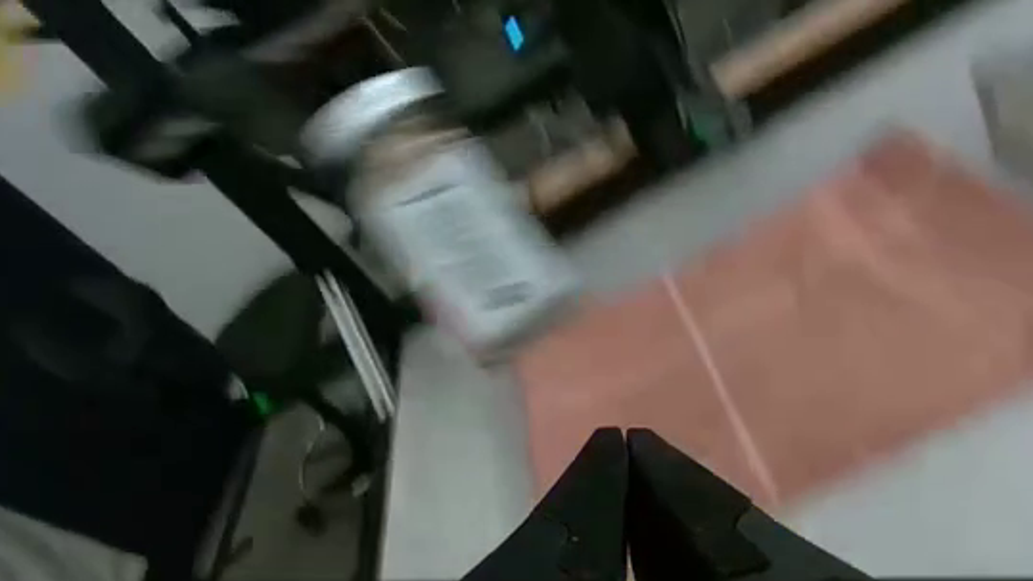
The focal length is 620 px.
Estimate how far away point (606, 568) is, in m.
0.060
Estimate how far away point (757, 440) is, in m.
0.380
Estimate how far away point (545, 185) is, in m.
0.753
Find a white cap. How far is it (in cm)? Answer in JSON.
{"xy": [365, 106], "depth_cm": 22.0}
